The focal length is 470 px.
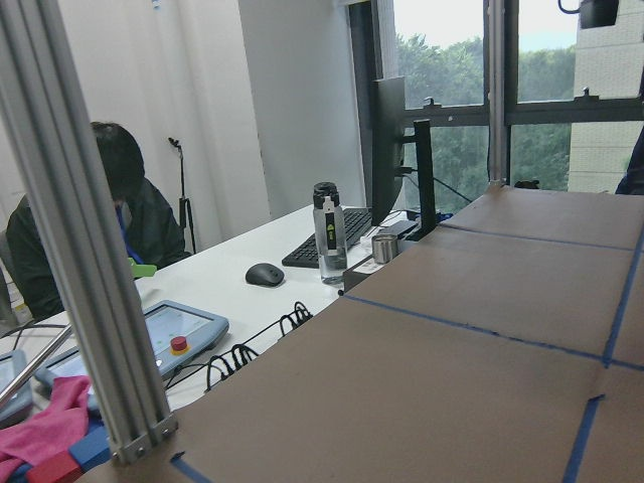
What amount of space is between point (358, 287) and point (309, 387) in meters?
0.292

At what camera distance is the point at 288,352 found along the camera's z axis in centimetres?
67.1

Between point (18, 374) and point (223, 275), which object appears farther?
point (223, 275)

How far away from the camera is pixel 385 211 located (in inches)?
44.26

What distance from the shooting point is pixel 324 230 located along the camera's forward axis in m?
1.067

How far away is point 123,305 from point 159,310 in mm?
582

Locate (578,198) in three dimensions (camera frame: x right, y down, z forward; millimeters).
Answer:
(668, -119, 1222)

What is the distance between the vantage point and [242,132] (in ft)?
8.030

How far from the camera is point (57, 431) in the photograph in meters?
0.666

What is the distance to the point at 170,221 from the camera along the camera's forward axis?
1665mm

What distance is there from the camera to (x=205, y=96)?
2500mm

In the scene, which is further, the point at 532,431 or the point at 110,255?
the point at 532,431

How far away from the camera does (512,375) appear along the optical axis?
56.9 centimetres

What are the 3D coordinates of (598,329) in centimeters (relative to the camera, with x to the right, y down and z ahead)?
(37.9, 11.7, 64.3)

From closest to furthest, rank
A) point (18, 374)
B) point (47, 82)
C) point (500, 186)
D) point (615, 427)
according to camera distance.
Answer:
point (47, 82) < point (615, 427) < point (18, 374) < point (500, 186)

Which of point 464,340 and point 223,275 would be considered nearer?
point 464,340

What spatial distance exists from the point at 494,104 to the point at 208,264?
0.923 m

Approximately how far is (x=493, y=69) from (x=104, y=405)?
4.124 feet

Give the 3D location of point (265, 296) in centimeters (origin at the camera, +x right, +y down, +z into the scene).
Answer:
(-13.2, 12.0, 108.1)

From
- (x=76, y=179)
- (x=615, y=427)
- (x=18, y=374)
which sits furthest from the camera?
(x=18, y=374)

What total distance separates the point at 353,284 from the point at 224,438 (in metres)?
0.523

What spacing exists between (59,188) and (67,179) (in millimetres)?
10

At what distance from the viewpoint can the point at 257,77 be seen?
2361mm
